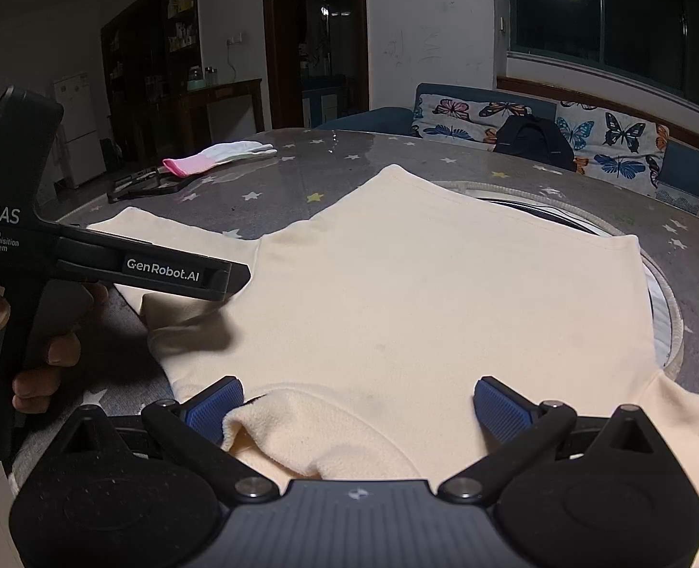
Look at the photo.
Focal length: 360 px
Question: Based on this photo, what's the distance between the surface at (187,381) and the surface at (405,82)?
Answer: 220.1 cm

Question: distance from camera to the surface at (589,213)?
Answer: 33.2 cm

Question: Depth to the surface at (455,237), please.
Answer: 27.5 cm

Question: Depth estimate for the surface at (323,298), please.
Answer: 21.2 cm

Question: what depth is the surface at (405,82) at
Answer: 190.9 cm

